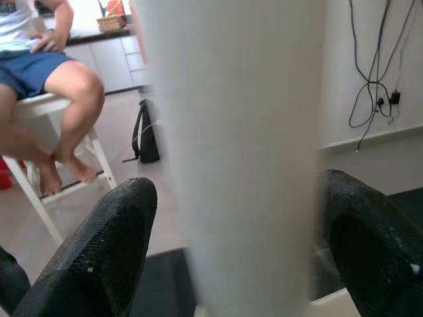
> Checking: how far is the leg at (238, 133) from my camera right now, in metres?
The depth is 0.064m.
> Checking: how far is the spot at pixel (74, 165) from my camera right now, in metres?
The depth is 1.136m.
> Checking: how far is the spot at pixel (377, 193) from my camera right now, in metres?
The depth is 0.076m.
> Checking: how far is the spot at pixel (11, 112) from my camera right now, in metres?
The depth is 0.929m.
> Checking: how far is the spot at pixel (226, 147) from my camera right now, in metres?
The depth is 0.065m.
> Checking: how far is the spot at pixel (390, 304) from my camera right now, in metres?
The depth is 0.061m.
